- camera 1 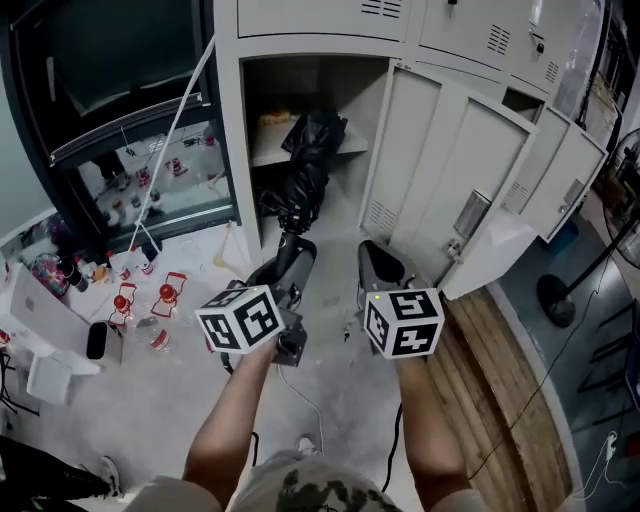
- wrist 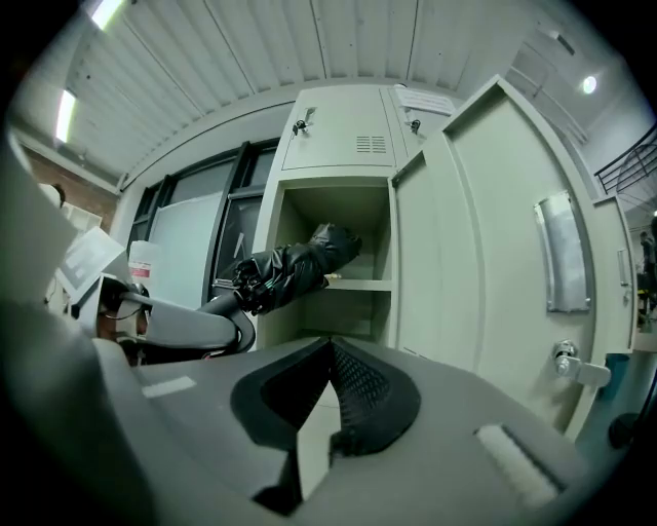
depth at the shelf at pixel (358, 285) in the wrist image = 30.2 centimetres
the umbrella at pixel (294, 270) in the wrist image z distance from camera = 17.7 centimetres
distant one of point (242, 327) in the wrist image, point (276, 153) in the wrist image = Point (276, 153) in the wrist image
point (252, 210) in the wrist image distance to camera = 121.8 centimetres
